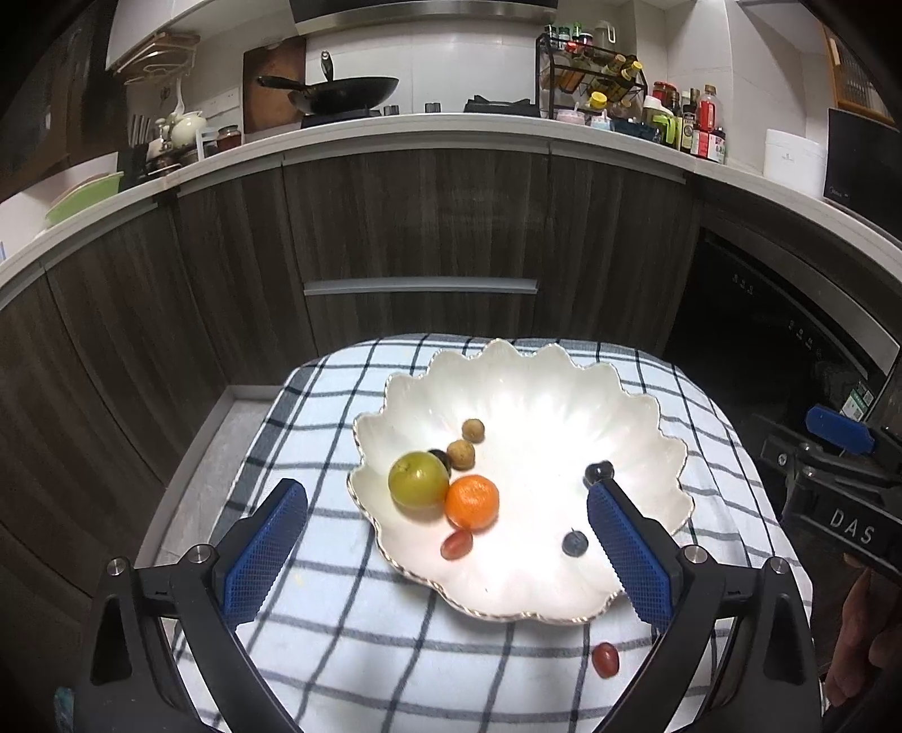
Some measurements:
**Question:** How wide is the tangerine near 471,502, so I know how far to open the claw, in cm? Number only.
**Answer:** 4

**Question:** The cloth near 358,647 is how far from the tangerine near 471,502, in cm? Number only.
**Answer:** 14

**Question:** Planning a pinch grasp on the green fruit near 418,477: how wide is it, in cm? Number only.
**Answer:** 5

